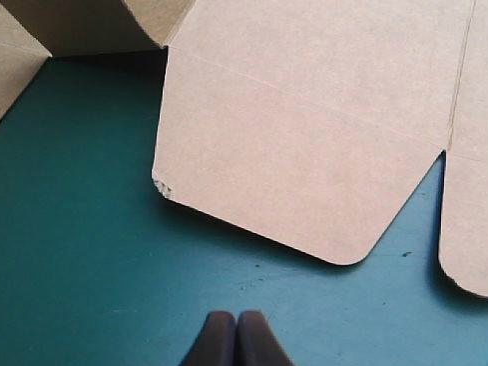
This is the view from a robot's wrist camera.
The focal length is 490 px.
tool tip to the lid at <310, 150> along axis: 18.9 cm
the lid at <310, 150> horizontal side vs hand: right
